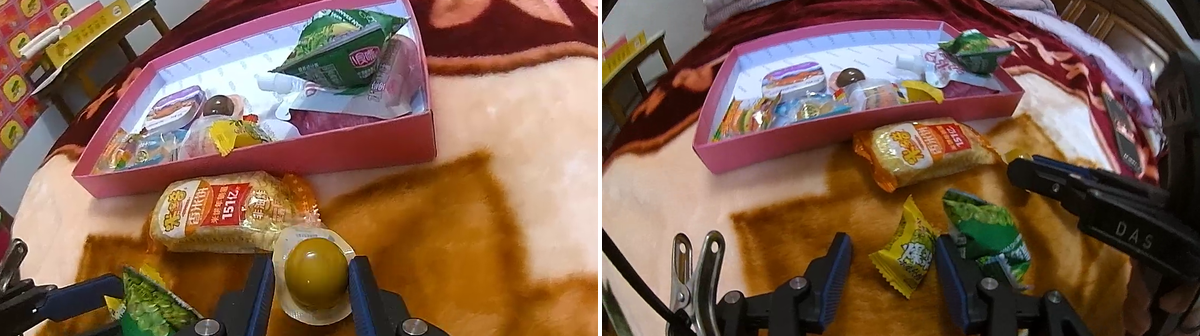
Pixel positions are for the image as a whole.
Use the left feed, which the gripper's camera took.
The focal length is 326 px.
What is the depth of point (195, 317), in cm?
12.3
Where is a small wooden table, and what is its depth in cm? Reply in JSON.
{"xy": [101, 39], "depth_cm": 99.6}
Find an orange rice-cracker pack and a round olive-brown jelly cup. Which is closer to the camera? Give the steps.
Orange rice-cracker pack: at (228, 217), depth ~ 15.1 cm
Round olive-brown jelly cup: at (315, 273), depth ~ 11.8 cm
Comparison: 11.8 < 15.1
Closer: round olive-brown jelly cup
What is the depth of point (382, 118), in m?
0.149
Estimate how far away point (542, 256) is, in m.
0.107
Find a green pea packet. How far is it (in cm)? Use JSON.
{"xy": [152, 305], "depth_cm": 11.8}
